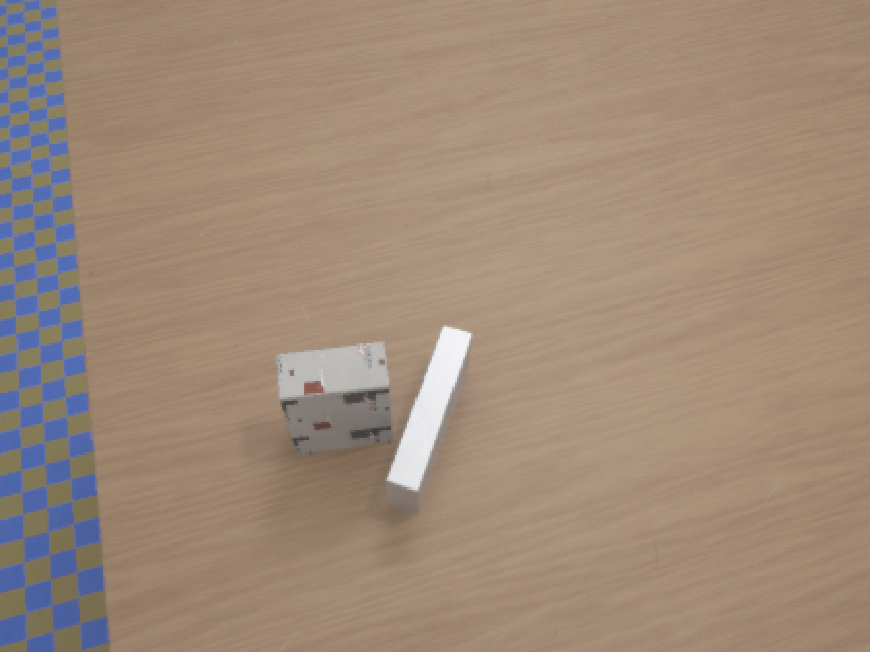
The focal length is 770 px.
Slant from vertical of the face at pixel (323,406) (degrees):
0
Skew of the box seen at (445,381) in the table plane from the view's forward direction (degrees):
16
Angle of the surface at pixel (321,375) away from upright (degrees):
90
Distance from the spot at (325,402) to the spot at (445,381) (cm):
9.5
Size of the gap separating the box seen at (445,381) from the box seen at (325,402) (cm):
1.4
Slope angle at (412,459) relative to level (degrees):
0
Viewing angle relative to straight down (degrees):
31
